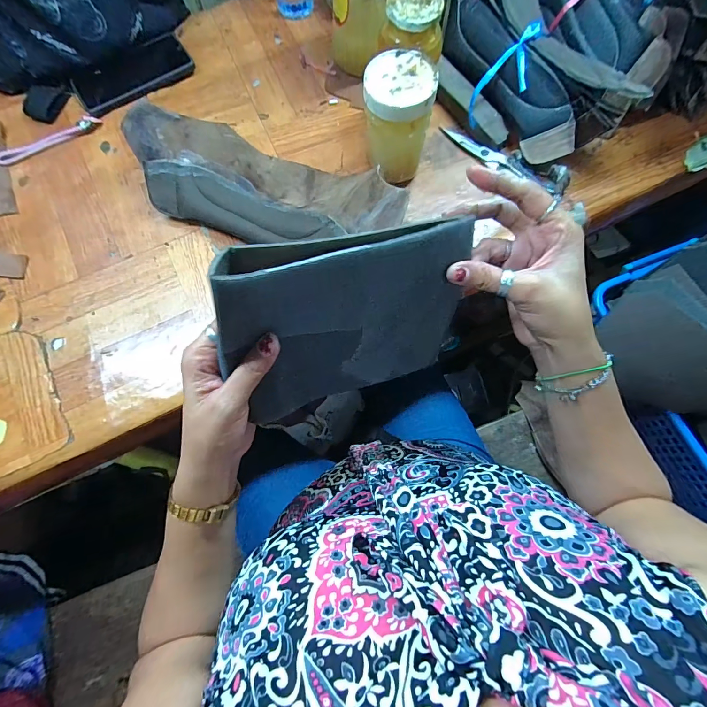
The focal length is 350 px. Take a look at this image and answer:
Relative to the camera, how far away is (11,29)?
451mm

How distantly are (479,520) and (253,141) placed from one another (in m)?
0.534

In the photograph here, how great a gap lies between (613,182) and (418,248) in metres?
0.428

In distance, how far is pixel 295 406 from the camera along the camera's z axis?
0.947 ft

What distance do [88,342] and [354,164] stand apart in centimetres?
40.4

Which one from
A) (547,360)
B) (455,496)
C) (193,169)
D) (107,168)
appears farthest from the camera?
(107,168)

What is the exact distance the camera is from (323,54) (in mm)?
539

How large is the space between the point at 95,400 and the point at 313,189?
0.358m

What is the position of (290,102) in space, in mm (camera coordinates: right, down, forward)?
(-93, -372, 519)

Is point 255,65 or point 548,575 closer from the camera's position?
point 548,575

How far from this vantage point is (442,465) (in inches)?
12.70

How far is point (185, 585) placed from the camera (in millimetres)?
311

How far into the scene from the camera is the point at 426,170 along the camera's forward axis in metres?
0.484

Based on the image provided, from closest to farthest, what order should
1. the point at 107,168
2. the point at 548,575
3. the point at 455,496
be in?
the point at 548,575 → the point at 455,496 → the point at 107,168

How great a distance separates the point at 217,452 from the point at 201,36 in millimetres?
657

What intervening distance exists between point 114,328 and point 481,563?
1.429ft

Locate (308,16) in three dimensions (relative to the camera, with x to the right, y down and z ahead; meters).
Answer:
(-0.074, -0.551, 0.573)

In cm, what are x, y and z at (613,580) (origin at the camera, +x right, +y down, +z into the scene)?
(13.5, 11.8, 18.2)

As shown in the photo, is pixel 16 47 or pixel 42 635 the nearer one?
pixel 16 47

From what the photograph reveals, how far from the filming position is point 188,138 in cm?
43.8

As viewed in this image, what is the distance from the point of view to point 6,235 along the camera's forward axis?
444 millimetres

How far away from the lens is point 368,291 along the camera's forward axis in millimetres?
248

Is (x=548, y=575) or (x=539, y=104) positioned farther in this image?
(x=539, y=104)
